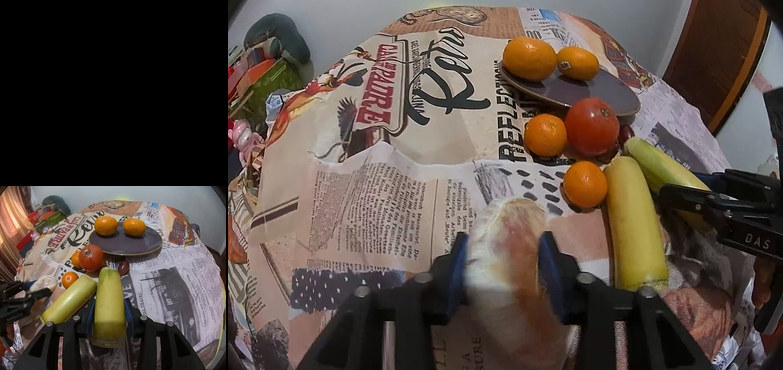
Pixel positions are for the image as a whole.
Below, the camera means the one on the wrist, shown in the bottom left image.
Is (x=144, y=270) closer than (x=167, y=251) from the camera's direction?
Yes

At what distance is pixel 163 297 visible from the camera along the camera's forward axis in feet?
0.440

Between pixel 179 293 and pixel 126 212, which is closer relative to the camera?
pixel 179 293

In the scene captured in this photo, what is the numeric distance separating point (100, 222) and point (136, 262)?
5.58 inches

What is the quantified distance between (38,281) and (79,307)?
0.123m

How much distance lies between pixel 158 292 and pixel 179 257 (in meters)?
0.119

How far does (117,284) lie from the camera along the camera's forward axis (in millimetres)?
123

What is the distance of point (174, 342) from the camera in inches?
1.71

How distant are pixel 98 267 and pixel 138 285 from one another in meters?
0.076

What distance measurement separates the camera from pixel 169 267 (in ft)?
0.550

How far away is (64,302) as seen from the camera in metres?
0.116

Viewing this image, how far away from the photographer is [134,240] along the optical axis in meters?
0.223

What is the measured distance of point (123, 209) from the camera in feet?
1.236

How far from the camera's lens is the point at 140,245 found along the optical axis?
0.207 m

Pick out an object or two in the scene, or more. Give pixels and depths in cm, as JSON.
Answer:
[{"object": "purple plate", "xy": [126, 244], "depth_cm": 21.4}, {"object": "tomato", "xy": [91, 257], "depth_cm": 14.5}, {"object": "dark grape-like fruit", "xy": [123, 267], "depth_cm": 16.2}]

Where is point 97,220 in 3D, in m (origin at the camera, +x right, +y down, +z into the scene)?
(-0.042, -0.163, 0.217)

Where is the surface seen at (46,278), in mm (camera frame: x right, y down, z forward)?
(-148, 0, 164)

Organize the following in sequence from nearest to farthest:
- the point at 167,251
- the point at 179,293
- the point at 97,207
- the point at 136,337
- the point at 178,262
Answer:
the point at 136,337
the point at 179,293
the point at 178,262
the point at 167,251
the point at 97,207
